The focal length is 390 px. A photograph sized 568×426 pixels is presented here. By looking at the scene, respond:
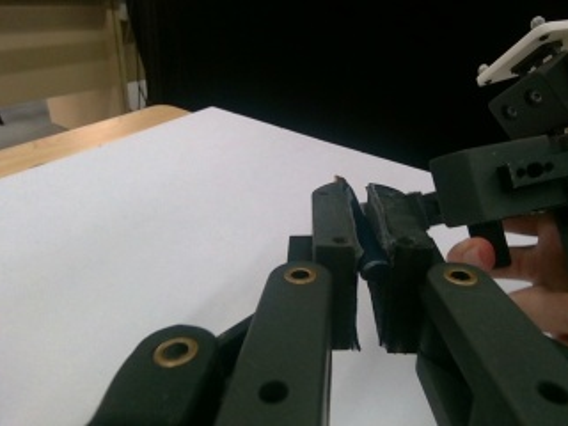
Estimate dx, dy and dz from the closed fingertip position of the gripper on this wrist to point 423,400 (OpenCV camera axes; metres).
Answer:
(0.061, 0.107, 0.106)

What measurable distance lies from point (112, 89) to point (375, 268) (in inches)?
76.99

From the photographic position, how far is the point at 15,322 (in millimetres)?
245

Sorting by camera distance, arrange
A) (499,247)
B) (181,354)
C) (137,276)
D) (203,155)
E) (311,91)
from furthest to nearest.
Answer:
(311,91) → (203,155) → (137,276) → (499,247) → (181,354)

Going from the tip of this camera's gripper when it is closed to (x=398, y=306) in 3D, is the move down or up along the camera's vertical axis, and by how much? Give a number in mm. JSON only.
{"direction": "down", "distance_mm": 18}

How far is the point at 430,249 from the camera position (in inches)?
3.06

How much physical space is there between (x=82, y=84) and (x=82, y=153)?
147.0cm

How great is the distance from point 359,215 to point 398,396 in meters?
0.159

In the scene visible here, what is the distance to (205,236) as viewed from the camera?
1.083 ft

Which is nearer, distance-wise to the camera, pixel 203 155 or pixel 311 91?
pixel 203 155

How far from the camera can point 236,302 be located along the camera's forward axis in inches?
10.66

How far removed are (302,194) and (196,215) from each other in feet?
0.362

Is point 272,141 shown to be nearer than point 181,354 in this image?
No

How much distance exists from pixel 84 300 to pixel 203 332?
0.233m

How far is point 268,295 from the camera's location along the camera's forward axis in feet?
0.230

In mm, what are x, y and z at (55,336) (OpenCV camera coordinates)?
(-134, 73, 238)

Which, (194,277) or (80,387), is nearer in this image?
(80,387)

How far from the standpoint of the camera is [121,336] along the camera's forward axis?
242mm

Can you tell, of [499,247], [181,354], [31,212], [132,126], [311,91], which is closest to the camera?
[181,354]

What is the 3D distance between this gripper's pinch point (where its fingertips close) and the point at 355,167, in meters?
0.362

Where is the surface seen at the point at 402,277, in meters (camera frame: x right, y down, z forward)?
(0.025, 0.014, 0.080)

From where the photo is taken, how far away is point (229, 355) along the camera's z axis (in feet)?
0.232

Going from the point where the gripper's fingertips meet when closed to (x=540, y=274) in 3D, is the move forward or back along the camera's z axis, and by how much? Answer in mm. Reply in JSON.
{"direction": "forward", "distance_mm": 80}

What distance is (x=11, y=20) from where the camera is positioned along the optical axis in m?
1.387

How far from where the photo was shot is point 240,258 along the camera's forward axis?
31.0 centimetres

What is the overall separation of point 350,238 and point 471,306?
0.095 ft

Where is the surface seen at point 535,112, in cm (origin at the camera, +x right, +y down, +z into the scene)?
(11.5, -4.6, 16.7)
